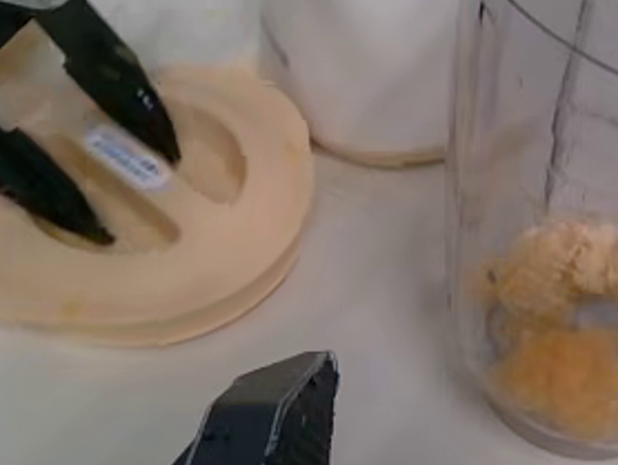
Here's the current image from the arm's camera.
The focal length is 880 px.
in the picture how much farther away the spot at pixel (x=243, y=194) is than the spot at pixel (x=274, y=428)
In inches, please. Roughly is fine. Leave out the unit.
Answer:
10
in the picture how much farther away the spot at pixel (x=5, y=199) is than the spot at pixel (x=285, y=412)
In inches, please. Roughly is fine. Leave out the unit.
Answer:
10
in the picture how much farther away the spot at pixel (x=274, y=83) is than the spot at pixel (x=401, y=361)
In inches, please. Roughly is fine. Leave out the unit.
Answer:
3
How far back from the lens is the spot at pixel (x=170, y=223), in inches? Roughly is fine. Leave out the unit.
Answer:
13
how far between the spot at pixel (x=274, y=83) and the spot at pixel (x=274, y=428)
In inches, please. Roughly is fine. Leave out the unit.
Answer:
13
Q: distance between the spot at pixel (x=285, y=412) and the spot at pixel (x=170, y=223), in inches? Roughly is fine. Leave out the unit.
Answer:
10
